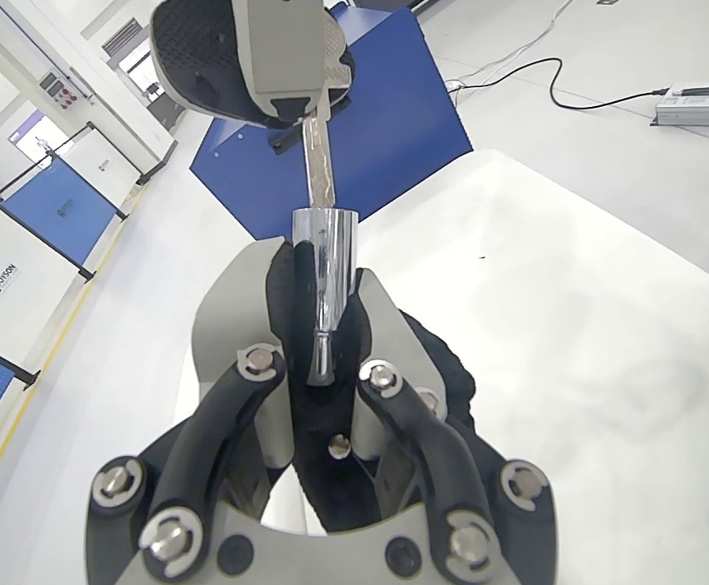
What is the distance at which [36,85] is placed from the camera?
4.20 m

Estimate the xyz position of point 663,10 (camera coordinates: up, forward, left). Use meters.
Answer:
(1.225, 1.656, -1.352)

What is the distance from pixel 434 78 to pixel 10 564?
2.38 metres

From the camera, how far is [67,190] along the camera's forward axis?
13.850 ft

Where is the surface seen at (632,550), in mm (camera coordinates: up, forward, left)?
(-150, 234, -162)

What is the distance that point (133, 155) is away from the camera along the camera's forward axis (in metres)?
5.58

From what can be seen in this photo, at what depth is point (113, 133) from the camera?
521.8 cm

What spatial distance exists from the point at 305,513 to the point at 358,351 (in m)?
0.32

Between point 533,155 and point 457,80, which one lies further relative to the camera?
point 457,80

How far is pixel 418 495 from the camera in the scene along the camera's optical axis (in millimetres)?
71

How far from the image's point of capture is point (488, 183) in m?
0.53

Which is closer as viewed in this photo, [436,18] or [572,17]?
[572,17]

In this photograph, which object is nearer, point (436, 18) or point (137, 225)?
point (436, 18)

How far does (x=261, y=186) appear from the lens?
2.121ft

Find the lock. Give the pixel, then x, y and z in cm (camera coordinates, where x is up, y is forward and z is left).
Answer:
[324, 264], at (0.7, 10.5, 0.8)

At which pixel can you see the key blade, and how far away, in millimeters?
[317, 167], 115 millimeters

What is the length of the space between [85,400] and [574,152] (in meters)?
2.69

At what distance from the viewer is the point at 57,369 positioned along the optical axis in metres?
2.74

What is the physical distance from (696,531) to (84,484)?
2.08 meters
